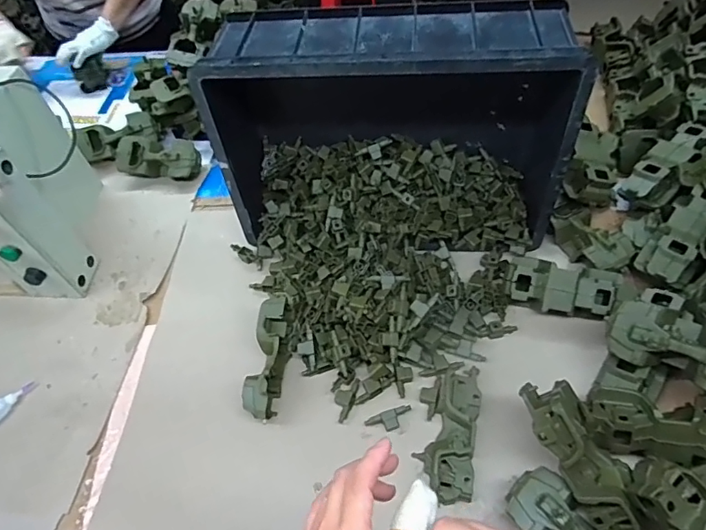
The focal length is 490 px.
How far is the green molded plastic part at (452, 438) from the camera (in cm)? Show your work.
Opposite edges: (452, 370), (441, 503)
Actual size ≈ 18.3 cm
Size in pixels = √((452 - 441)² + (503 - 370)²) = 133 px
Depth = focal length × actual size / size in pixels = 490 × 18.3 / 133 = 67.4 cm
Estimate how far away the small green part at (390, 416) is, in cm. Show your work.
Opposite edges: (364, 425), (411, 408)
Actual size ≈ 7.0 cm
Size in pixels = √((411 - 364)² + (425 - 408)²) = 50 px
Depth = focal length × actual size / size in pixels = 490 × 7.0 / 50 = 68.6 cm
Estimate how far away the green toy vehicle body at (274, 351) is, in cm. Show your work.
Opposite edges: (283, 295), (257, 418)
Actual size ≈ 18.9 cm
Size in pixels = √((283 - 257)² + (418 - 295)²) = 126 px
Depth = focal length × actual size / size in pixels = 490 × 18.9 / 126 = 73.5 cm
